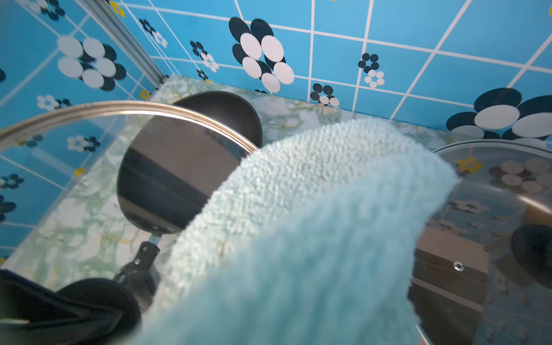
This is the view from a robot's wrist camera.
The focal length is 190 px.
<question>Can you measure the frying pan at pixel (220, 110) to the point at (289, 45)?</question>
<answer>8.5 inches</answer>
